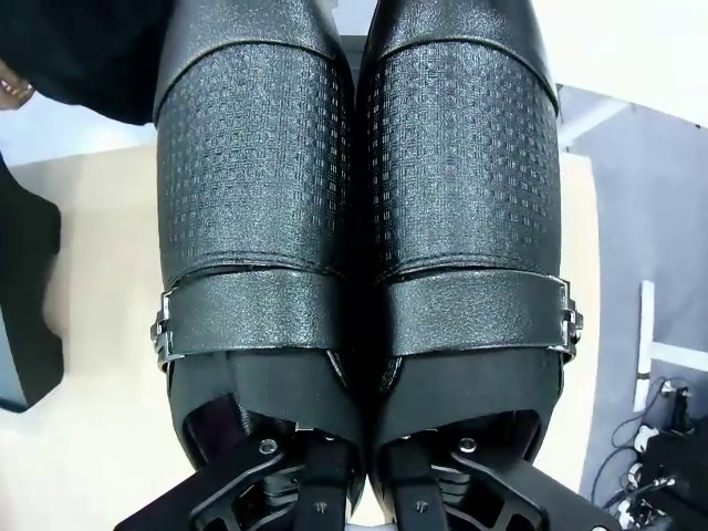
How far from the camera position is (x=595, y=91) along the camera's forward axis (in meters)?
0.331

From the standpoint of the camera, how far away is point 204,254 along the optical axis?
10.7cm

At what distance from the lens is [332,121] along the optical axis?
0.114 metres

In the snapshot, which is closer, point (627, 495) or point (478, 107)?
point (478, 107)

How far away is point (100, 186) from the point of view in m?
0.306

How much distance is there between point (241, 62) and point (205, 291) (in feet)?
0.221

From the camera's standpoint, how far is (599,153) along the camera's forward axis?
3.808 feet

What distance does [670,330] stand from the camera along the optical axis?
115.1cm

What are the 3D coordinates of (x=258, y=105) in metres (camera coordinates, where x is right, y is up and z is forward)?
(-0.027, 0.048, 0.105)

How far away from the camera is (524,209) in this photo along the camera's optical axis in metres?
0.105

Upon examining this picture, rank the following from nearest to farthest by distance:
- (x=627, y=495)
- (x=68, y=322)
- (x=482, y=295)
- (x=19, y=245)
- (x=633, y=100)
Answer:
(x=482, y=295)
(x=19, y=245)
(x=68, y=322)
(x=633, y=100)
(x=627, y=495)

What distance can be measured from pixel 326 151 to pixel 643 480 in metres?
1.550

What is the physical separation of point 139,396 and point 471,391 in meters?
0.306

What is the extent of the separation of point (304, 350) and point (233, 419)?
0.107ft

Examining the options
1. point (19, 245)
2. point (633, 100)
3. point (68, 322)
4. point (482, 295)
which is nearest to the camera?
point (482, 295)

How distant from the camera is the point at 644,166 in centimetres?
116.7

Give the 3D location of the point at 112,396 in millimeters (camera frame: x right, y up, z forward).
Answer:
(-216, -109, 300)

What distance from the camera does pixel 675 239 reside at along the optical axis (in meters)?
1.165

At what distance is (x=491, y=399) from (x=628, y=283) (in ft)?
4.544

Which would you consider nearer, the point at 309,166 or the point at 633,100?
the point at 309,166

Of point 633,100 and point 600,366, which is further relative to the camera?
point 600,366

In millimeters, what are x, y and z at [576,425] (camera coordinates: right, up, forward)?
(202, -138, 309)

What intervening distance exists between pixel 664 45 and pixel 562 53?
0.190 m
